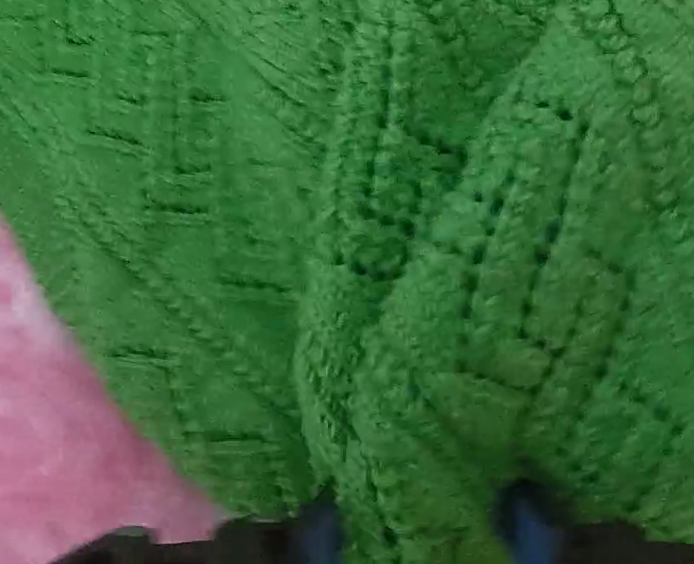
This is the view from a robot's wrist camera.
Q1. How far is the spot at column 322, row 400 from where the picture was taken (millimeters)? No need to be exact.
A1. 142 mm.

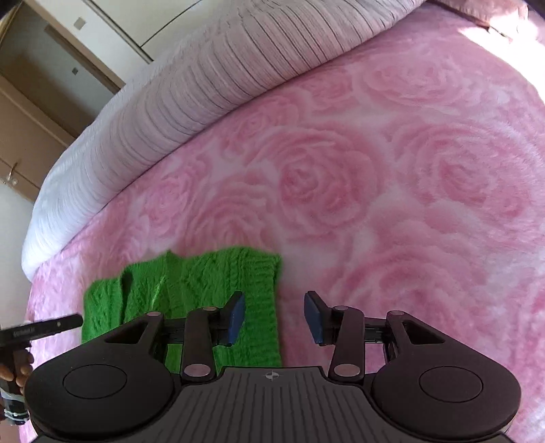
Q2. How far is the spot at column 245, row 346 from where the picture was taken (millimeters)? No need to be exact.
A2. 173 mm.

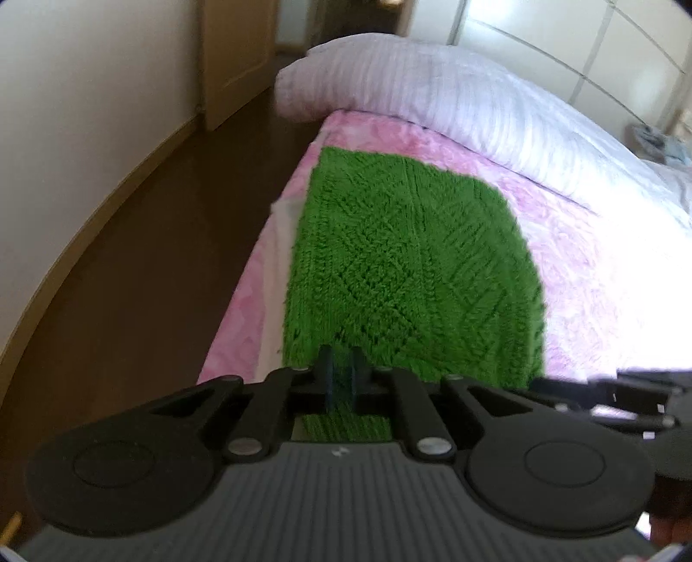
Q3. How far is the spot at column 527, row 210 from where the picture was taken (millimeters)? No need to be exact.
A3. 487 mm.

